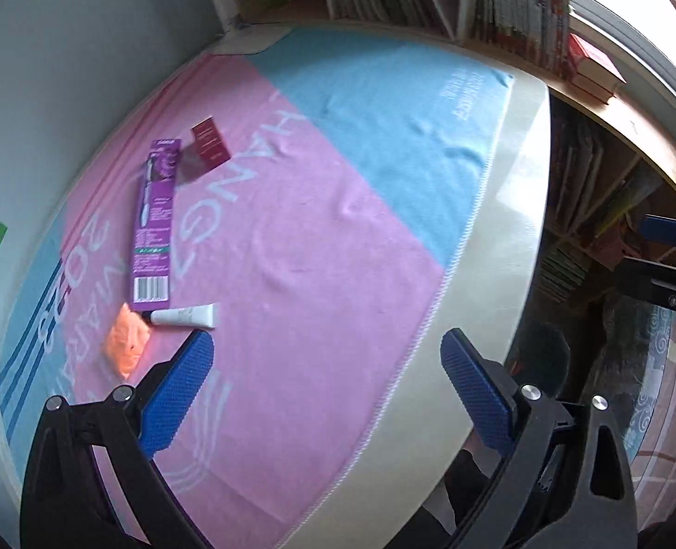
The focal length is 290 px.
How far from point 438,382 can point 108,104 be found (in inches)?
26.20

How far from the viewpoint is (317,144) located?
0.883 feet

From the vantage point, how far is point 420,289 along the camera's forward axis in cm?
20.9

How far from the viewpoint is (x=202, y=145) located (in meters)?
0.255

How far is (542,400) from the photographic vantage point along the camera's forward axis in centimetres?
6.2

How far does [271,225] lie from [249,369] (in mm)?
122

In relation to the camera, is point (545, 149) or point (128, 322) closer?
point (128, 322)

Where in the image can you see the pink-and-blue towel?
(308, 228)

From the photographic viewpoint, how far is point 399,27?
36.8 centimetres

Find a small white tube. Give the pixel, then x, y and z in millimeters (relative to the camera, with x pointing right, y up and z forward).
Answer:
[185, 316], at (-126, -36, 213)

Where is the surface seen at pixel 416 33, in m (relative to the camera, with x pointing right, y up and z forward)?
(0.145, 0.421, 0.356)

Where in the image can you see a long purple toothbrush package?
(155, 221)

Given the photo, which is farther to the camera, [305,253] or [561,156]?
[561,156]

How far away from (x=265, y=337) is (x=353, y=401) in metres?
0.081

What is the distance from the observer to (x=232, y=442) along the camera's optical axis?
183 millimetres

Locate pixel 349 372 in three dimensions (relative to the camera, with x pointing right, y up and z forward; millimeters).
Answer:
(9, -70, 194)

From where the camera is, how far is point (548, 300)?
0.892 meters

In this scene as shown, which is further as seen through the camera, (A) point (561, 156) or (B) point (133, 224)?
(A) point (561, 156)

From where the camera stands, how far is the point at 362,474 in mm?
168

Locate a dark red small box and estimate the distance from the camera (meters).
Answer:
(208,149), 0.253 meters

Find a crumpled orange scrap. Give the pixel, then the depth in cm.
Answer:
[126, 339], 19.8 cm
